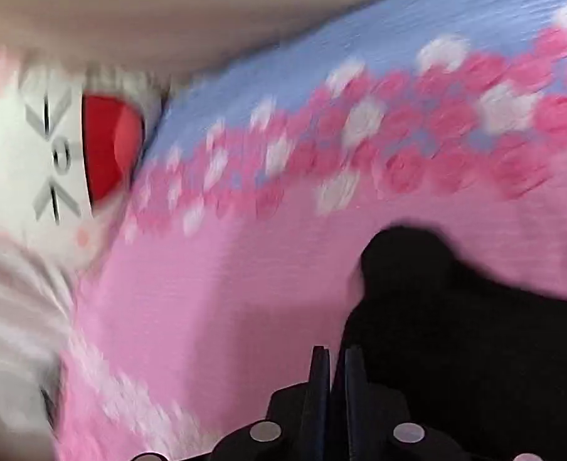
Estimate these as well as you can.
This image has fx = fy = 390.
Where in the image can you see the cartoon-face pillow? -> (x=57, y=156)
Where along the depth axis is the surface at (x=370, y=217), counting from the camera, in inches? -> 9.5
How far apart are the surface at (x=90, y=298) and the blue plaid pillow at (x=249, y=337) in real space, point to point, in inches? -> No blue plaid pillow in view.
